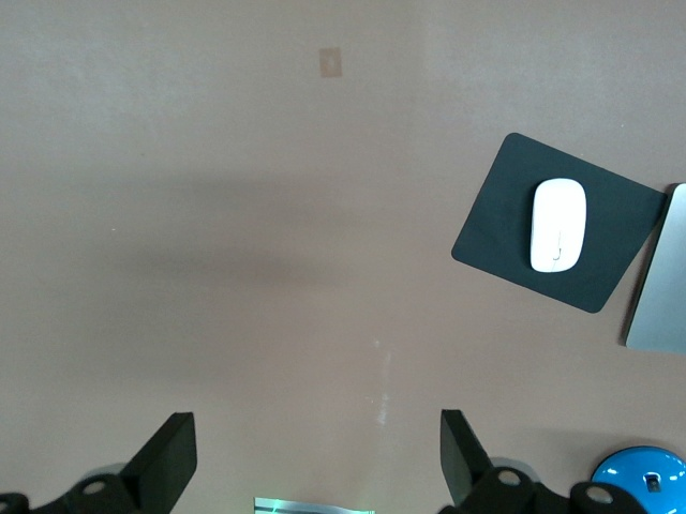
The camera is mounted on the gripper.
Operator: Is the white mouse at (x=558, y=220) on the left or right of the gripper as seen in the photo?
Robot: right
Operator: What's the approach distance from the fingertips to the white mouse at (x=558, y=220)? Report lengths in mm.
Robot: 316
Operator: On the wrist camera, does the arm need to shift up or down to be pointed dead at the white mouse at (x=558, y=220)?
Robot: up
